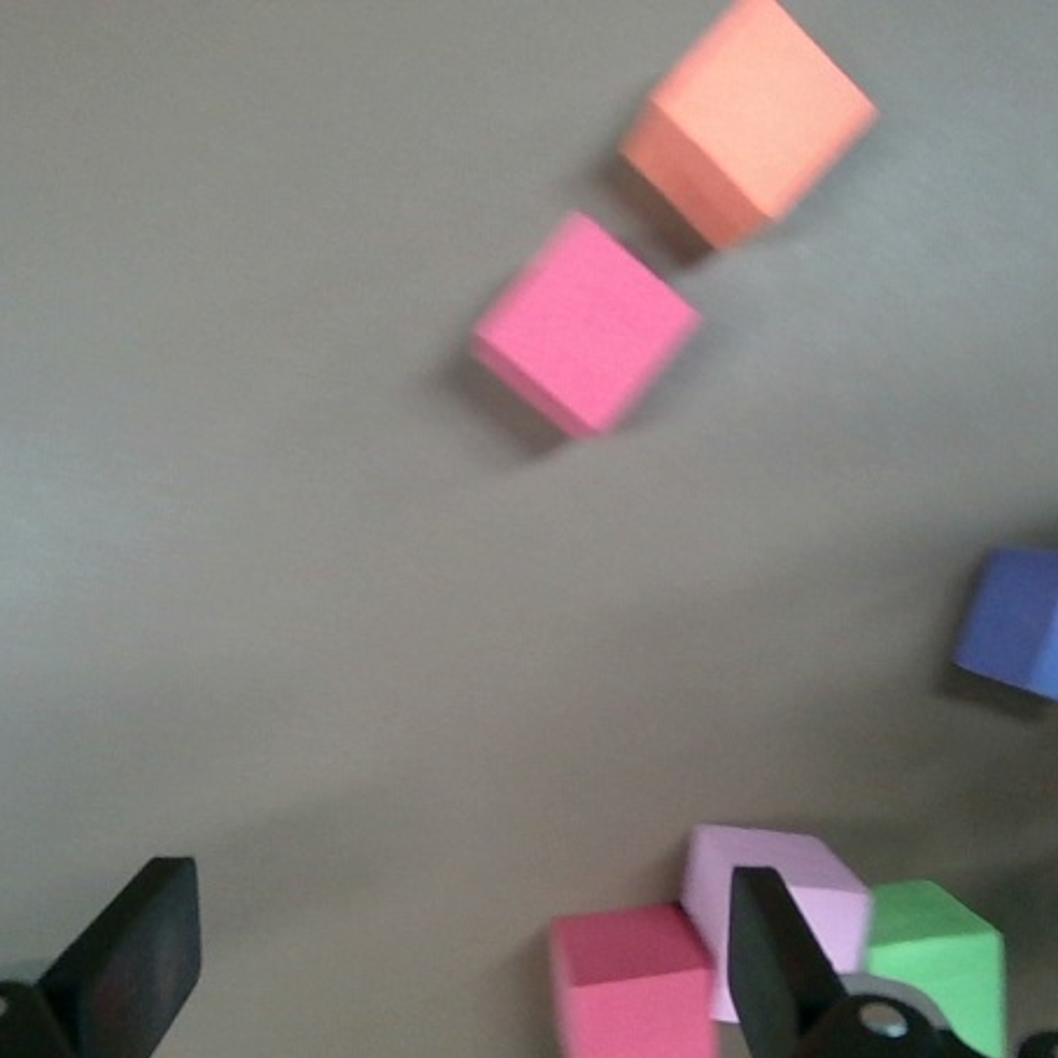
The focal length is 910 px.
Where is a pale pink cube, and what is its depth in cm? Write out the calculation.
Location: (579, 336)
Edge pixels: (520, 276), (647, 385)
Apparent size = sqrt((647 - 520)^2 + (385 - 276)^2) = 167 px
Real size: about 6.3 cm
Depth = focal length * real size / apparent size = 910 * 6.3 / 167 = 34.3 cm
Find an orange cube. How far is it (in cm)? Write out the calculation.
Location: (756, 115)
Edge pixels: (680, 61), (807, 187)
Apparent size = sqrt((807 - 680)^2 + (187 - 61)^2) = 179 px
Real size: about 6.7 cm
Depth = focal length * real size / apparent size = 910 * 6.7 / 179 = 34.1 cm
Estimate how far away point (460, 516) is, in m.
0.41
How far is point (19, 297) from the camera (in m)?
0.38
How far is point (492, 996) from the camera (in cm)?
43.2
